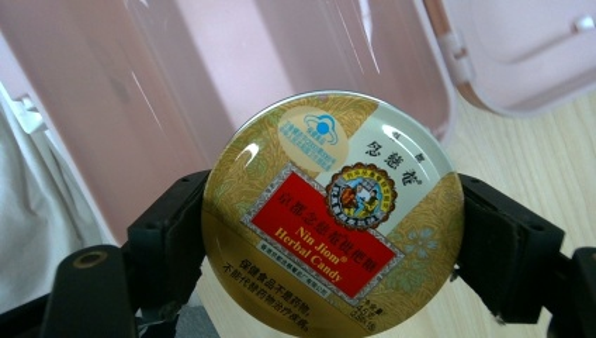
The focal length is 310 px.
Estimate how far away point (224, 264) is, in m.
0.074
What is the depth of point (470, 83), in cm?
12.2
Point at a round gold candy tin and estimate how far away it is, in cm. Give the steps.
Position in the image: (331, 204)
Opposite edges: (203, 214), (461, 214)
Apparent size = 461 - 203 = 258 px
Actual size ~ 6.1 cm
Distance = focal length * actual size / apparent size = 310 * 6.1 / 258 = 7.3 cm
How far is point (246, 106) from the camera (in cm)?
24.6
